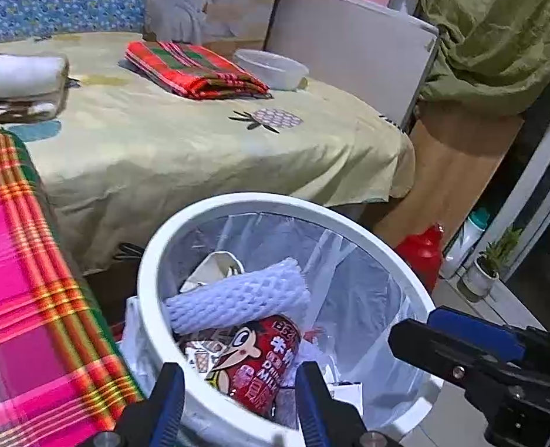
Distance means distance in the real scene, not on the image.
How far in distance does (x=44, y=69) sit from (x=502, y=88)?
997 mm

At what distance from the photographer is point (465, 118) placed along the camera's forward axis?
3.013ft

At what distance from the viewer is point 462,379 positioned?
0.120 m

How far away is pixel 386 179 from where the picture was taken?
0.888 metres

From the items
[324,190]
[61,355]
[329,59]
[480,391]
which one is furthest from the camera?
[329,59]

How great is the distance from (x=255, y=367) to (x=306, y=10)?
4.099ft

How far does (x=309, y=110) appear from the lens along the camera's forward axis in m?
0.910

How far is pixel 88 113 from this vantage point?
57.3 cm

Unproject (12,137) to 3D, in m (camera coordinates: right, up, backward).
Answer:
(-0.285, 0.109, -0.319)

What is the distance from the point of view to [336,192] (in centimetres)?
84.7

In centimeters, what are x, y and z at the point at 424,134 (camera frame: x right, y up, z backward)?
(45.6, 28.3, -102.5)

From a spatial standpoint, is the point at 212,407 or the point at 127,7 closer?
the point at 212,407

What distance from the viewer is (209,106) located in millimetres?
734

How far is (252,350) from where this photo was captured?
245 mm

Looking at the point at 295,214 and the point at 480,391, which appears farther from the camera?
the point at 295,214

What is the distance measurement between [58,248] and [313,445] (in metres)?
0.221

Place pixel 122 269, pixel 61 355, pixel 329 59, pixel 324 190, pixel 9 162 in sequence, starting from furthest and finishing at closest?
1. pixel 329 59
2. pixel 324 190
3. pixel 122 269
4. pixel 9 162
5. pixel 61 355

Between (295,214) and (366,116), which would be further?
(366,116)

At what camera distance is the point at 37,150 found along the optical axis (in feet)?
1.439

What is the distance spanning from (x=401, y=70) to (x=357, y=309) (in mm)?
861

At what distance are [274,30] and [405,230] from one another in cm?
86.8

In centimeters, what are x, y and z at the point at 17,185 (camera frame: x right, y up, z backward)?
(-22.3, 4.3, -26.0)

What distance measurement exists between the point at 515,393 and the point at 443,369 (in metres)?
0.042
